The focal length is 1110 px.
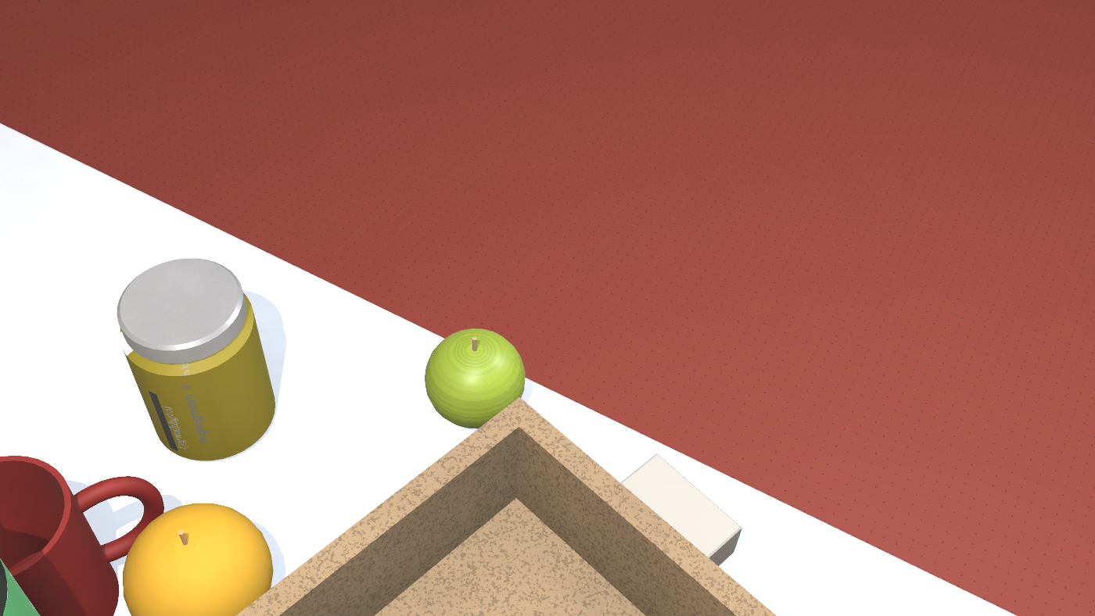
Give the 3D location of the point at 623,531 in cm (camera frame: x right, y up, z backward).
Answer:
(3.8, -11.3, -55.8)

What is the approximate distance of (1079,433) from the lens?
4.680 feet

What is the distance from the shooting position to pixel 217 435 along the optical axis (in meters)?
0.625

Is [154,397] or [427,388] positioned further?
[427,388]

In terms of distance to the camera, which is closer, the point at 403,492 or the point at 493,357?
the point at 403,492

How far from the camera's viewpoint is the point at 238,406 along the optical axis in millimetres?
618

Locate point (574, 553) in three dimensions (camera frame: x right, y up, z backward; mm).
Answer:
(15, -137, -616)

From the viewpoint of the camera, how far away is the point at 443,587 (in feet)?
1.966

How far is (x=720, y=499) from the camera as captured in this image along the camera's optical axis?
64.6cm

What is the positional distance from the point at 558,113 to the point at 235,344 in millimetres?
1269

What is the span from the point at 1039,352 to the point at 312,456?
118.2cm

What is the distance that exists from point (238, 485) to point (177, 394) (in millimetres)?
75

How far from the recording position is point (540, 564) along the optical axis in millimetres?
610

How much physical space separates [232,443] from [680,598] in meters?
0.270

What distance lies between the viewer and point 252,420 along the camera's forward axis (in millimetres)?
637

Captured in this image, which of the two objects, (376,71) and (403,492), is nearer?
(403,492)

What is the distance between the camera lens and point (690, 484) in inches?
24.29
